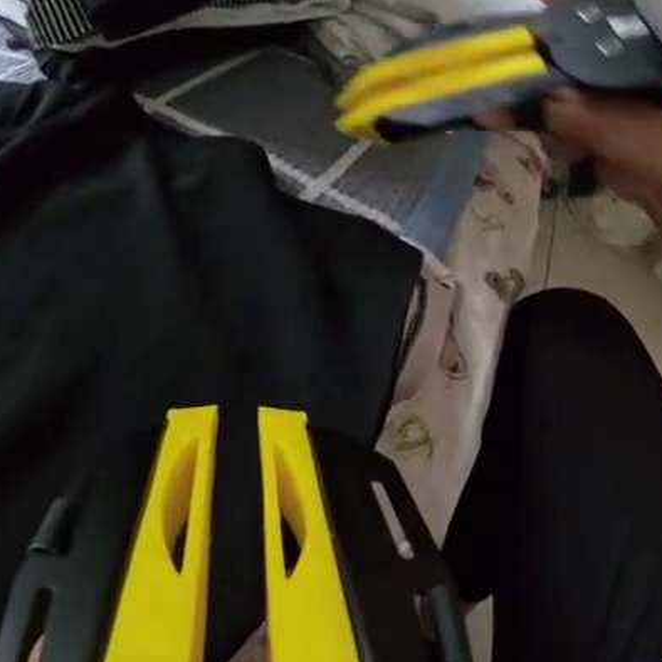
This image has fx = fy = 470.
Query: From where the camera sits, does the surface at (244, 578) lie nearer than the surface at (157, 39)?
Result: Yes.
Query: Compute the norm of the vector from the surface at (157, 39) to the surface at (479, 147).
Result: Approximately 40.1 cm.
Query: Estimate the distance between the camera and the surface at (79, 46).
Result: Approximately 39.1 cm.
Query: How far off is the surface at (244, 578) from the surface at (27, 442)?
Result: Approximately 14.7 cm.
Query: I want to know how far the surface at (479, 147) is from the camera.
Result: Approximately 58.4 cm.
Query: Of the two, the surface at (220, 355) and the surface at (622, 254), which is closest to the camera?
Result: The surface at (220, 355).
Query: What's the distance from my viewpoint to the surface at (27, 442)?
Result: Approximately 22.5 cm.
